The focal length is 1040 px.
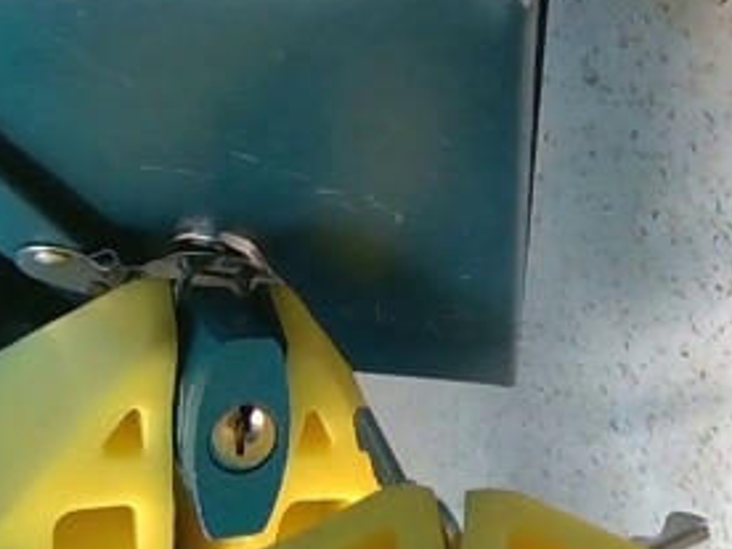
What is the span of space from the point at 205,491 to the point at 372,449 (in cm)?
2.6

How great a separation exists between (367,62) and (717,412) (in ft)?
0.661

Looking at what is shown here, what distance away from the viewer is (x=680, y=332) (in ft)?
0.865

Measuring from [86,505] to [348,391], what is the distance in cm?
3.5

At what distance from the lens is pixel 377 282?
149 mm

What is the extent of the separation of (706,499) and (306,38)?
23.3cm

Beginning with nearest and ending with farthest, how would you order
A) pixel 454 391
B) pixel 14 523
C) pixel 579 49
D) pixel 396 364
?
pixel 14 523 < pixel 396 364 < pixel 579 49 < pixel 454 391

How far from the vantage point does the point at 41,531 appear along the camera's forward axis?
0.430 ft

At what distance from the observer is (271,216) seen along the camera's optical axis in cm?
12.6

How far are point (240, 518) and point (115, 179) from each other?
0.141ft

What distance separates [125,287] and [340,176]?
4.3 cm

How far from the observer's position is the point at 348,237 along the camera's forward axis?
131 mm

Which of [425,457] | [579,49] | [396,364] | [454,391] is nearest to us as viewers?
[396,364]

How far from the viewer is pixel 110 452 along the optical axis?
0.431 feet

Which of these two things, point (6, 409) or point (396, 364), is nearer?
point (6, 409)

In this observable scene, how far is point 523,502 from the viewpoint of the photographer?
8.9cm

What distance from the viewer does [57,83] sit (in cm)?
9.9

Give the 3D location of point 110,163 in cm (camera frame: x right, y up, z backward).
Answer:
(-2.8, 1.3, -11.7)

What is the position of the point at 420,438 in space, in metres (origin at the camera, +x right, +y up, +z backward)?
(0.030, -0.088, -0.575)

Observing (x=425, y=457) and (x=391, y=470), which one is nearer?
(x=391, y=470)

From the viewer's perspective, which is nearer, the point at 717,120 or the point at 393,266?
the point at 393,266

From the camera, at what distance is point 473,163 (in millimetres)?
103

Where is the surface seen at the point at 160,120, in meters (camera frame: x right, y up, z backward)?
(-0.020, 0.015, -0.104)
